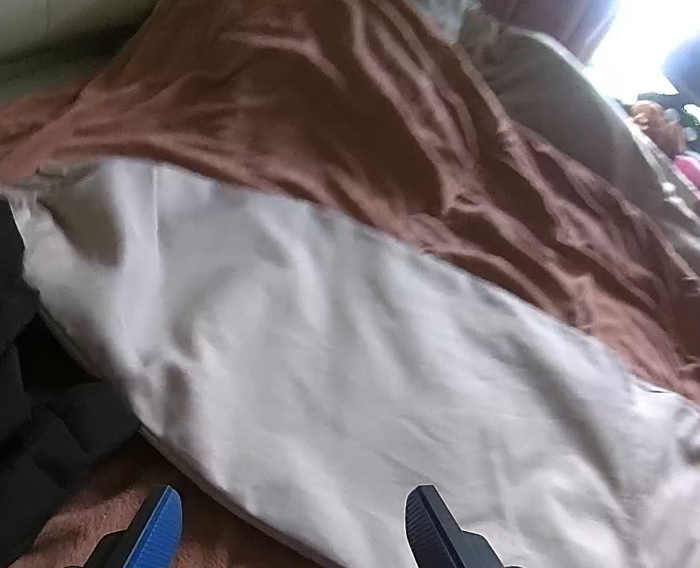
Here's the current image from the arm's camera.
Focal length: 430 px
camera to the brown blanket at <322, 106> distance pls
Use a full sentence.

Along the camera's viewing axis, the brown blanket at <322, 106> is 15.2 inches out.

camera to pixel <590, 140> distance pls
Use a full sentence.

Along the camera's viewing axis, pixel <590, 140> is 27.5 inches out.

camera to pixel <581, 232> distance pls
Use a full sentence.

Along the camera's viewing axis, pixel <581, 232> is 20.6 inches out.

